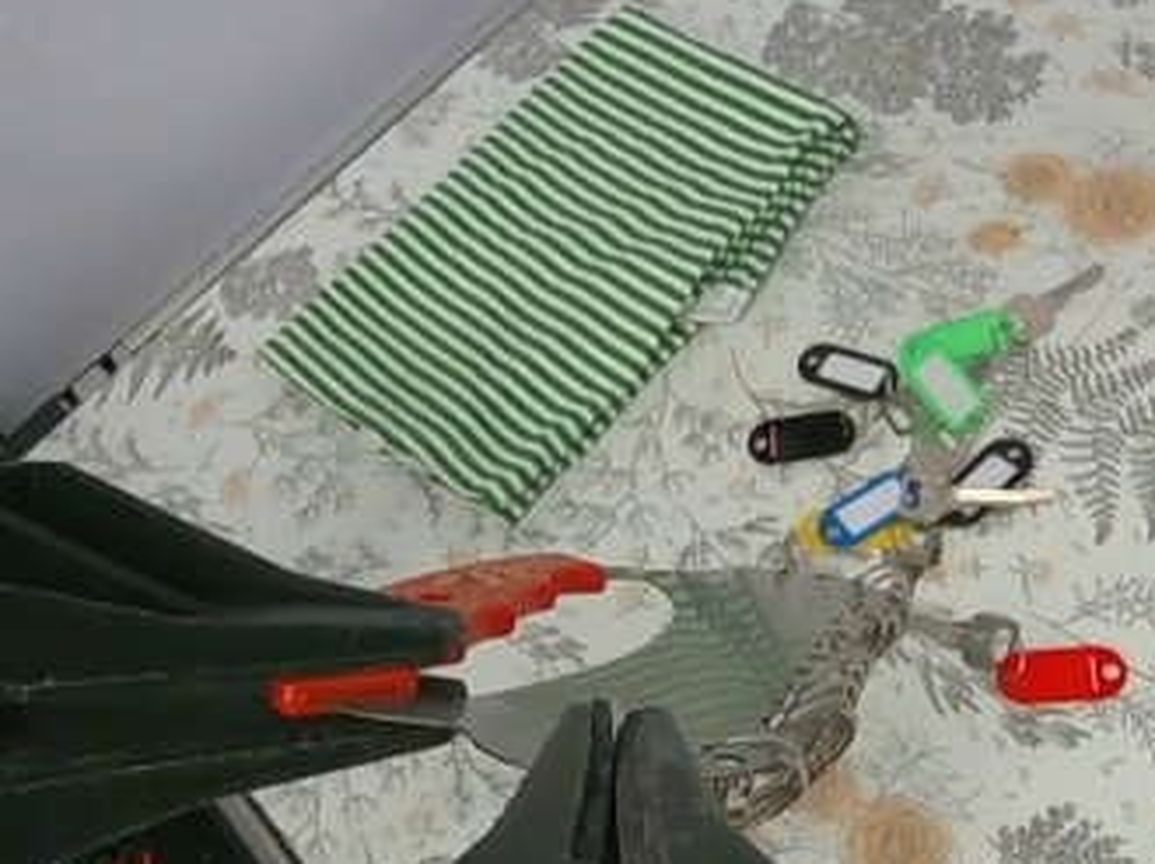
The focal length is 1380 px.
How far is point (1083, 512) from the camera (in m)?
0.558
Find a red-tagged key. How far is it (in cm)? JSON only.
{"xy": [1079, 669], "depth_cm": 52.6}
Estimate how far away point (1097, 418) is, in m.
0.576
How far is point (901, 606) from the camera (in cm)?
55.8
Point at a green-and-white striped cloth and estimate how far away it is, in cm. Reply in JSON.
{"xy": [502, 320], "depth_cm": 68.6}
